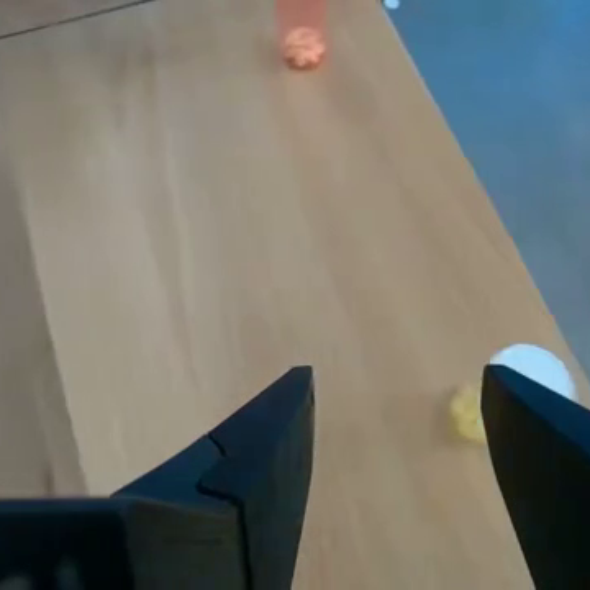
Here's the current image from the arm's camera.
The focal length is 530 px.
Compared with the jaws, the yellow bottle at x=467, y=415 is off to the right.
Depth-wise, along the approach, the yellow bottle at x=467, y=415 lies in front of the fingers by 8 cm.
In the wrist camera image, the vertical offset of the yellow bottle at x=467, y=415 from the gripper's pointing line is 6 cm down.
